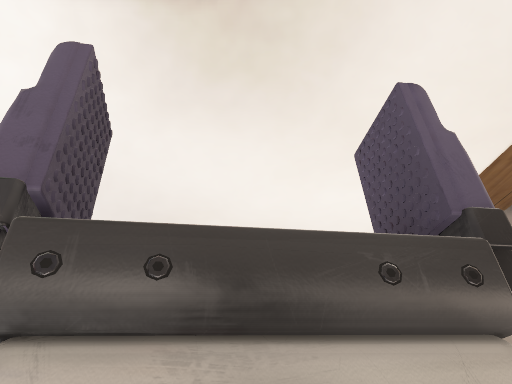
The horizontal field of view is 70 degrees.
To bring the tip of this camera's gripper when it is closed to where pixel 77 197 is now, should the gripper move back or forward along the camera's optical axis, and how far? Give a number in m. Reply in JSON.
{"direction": "back", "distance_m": 0.031}

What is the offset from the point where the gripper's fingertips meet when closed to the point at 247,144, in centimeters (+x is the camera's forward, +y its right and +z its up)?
(28.9, -0.7, 2.5)

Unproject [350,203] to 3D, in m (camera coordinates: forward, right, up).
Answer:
(0.530, 0.138, -0.017)

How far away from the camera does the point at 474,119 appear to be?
1.315ft

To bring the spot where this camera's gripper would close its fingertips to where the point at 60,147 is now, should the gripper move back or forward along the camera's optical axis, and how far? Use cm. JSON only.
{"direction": "back", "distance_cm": 4.3}

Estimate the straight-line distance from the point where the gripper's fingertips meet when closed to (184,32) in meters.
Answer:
0.209

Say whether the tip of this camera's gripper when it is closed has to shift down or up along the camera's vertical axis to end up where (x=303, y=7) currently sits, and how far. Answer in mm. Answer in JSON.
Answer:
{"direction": "up", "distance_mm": 118}

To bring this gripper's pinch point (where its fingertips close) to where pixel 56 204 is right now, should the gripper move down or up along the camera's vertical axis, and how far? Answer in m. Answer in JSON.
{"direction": "down", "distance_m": 0.032}

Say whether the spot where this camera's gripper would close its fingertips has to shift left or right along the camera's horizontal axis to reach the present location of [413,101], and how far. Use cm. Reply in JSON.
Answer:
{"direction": "right", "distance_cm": 5.3}

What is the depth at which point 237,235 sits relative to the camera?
0.225 ft

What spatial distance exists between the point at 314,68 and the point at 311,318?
1.016 ft

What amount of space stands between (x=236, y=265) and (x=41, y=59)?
1.102ft

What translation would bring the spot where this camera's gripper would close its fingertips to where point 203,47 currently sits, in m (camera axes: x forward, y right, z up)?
(0.185, -0.042, 0.096)

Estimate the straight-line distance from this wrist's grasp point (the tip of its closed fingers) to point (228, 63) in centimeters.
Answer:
21.9

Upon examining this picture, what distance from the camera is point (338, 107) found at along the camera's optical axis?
1.237 ft

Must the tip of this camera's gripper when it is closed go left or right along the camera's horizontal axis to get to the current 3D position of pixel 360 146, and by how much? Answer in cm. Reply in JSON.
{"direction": "right", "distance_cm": 4.5}

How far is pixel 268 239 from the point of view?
0.069 m

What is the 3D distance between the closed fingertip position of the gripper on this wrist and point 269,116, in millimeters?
260

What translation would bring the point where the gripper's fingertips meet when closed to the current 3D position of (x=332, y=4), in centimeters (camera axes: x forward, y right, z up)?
(16.0, 6.4, 12.0)

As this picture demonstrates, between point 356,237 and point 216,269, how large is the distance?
29 mm
